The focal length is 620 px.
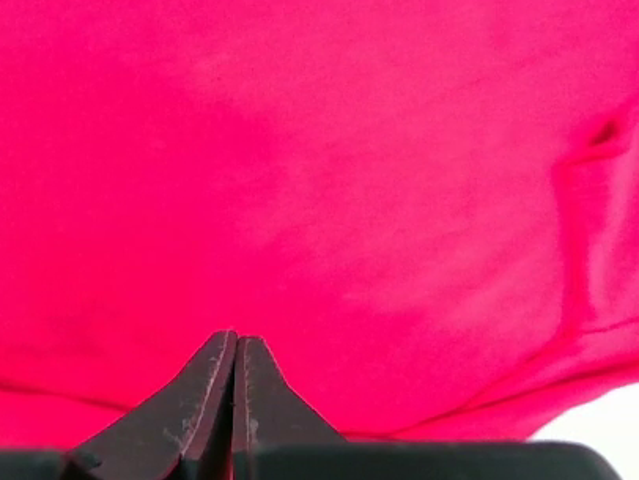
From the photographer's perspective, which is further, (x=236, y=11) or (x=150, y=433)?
(x=236, y=11)

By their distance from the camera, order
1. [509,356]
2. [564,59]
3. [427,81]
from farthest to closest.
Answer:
[509,356]
[564,59]
[427,81]

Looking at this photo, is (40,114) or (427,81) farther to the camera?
(427,81)

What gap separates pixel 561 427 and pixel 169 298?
0.302 m

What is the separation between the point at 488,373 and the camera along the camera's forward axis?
382 mm

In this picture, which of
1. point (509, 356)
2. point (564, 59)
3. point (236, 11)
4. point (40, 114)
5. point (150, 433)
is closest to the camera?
point (150, 433)

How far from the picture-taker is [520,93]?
335 millimetres

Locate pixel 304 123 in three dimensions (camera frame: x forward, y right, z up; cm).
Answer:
(28.4, -0.7, 5.3)

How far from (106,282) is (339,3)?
0.159 meters

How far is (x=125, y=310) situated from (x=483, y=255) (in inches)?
7.83

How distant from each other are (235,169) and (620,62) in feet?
0.755

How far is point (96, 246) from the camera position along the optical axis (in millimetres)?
256

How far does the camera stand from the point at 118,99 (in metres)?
0.245

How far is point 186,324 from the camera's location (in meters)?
0.284

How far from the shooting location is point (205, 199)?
0.272 metres

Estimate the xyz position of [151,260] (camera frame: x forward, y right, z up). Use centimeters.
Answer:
(26.8, -7.5, -0.9)

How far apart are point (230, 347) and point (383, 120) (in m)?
0.195

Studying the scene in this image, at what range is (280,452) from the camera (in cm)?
3.5

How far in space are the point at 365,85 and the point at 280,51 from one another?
4.5cm

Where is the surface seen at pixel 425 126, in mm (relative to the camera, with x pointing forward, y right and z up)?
(314, 52, 56)

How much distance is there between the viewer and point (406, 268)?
333 millimetres

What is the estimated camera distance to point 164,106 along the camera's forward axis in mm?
254

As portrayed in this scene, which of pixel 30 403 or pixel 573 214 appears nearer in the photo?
pixel 30 403
